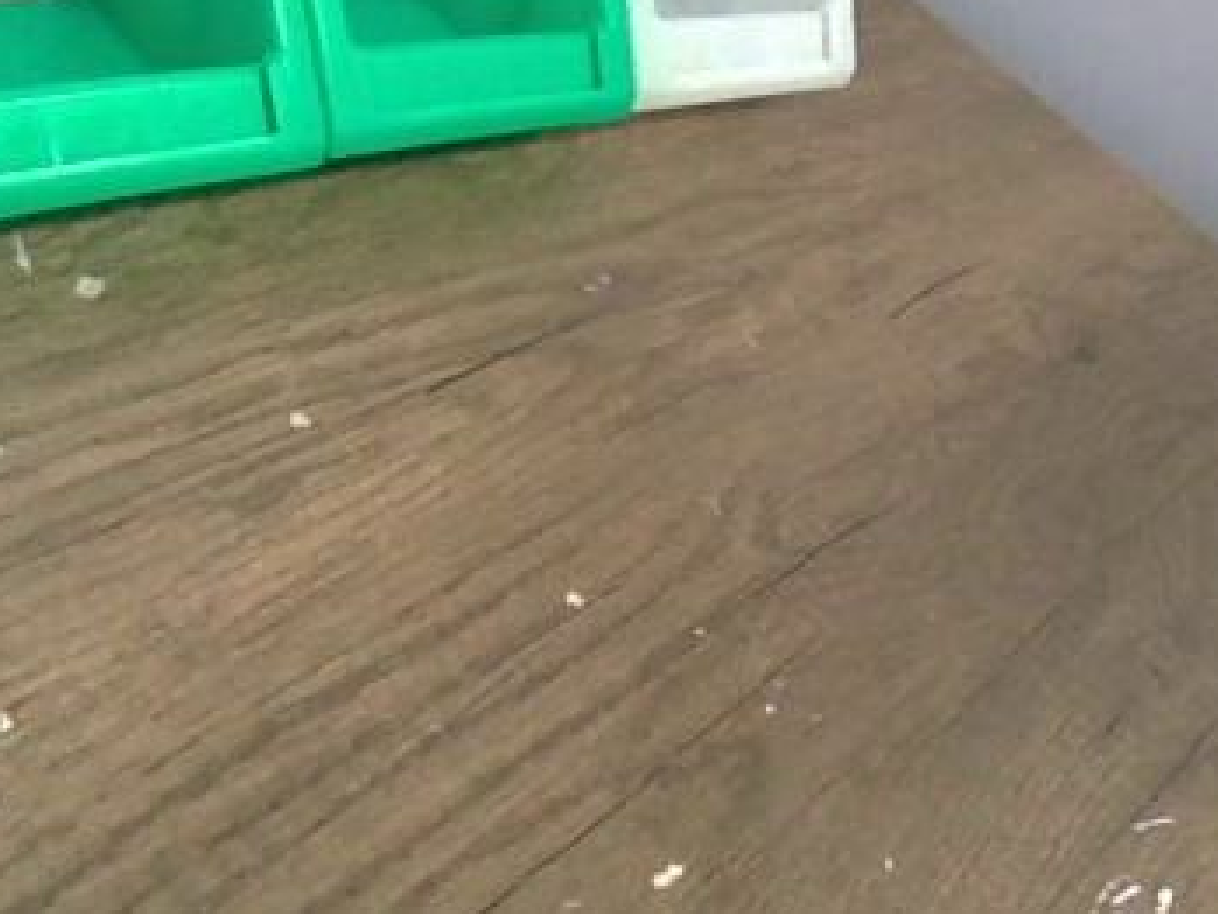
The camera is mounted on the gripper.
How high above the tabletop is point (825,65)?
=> 3.1 centimeters
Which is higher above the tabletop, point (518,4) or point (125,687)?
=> point (518,4)
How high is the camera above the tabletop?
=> 26.6 centimeters
